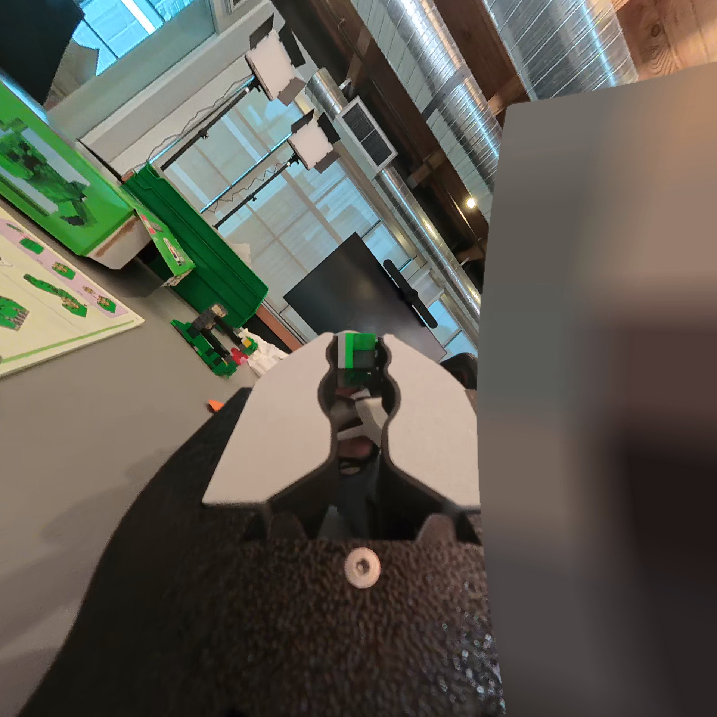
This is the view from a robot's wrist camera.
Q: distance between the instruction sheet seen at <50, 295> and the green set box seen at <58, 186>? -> A straight line from the instruction sheet seen at <50, 295> to the green set box seen at <58, 186> would be 15.4cm long.
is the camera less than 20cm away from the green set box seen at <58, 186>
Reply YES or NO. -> NO
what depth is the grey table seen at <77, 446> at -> Looking through the camera, the grey table seen at <77, 446> is about 13.9cm away.
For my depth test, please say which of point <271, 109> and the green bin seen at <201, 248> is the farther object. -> Comparing how far point <271, 109> and the green bin seen at <201, 248> are from the camera, the farther is point <271, 109>.
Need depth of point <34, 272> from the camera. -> Relative to the camera, point <34, 272> sits at a depth of 22.0cm.
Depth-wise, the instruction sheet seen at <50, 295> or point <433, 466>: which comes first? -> Comparing the instruction sheet seen at <50, 295> and point <433, 466>, the smaller distance from the camera belongs to point <433, 466>.
